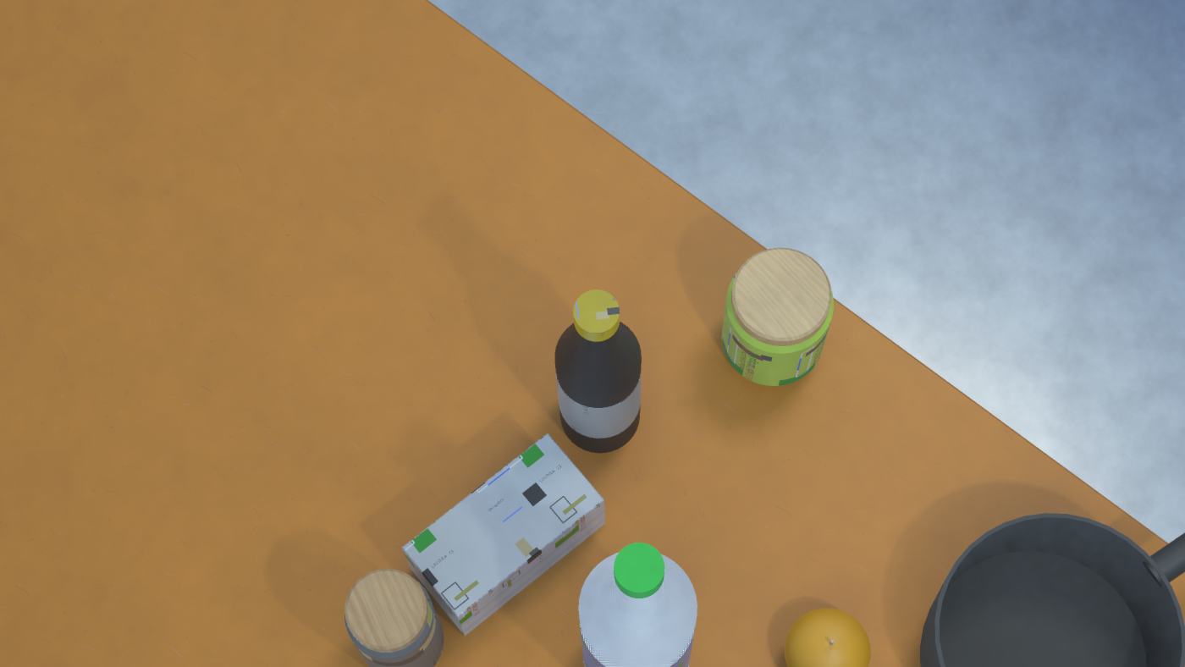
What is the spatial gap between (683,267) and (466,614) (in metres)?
0.33

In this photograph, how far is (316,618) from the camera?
153.1 cm

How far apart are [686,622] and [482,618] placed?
23.7 centimetres

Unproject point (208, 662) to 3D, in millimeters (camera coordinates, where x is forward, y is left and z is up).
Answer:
(1522, 278, -238)

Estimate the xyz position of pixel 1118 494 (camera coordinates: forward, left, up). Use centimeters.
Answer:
(244.6, -61.3, -18.8)

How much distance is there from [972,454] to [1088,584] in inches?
4.96

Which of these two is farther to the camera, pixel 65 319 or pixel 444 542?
pixel 65 319

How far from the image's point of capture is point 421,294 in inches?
63.48

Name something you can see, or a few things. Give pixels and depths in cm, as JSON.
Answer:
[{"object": "jar", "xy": [777, 316], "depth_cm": 149.3}, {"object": "bottle", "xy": [637, 611], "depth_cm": 127.8}]

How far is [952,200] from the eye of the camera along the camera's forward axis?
2570mm

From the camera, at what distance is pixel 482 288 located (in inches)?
63.52

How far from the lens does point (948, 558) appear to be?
1539mm

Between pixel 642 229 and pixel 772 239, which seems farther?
pixel 772 239

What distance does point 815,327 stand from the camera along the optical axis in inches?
58.71

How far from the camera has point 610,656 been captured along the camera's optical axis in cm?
132.9

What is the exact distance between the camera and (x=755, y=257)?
4.949ft

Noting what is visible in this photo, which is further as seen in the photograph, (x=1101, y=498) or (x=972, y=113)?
(x=972, y=113)

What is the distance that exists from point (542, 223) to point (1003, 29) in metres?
1.20
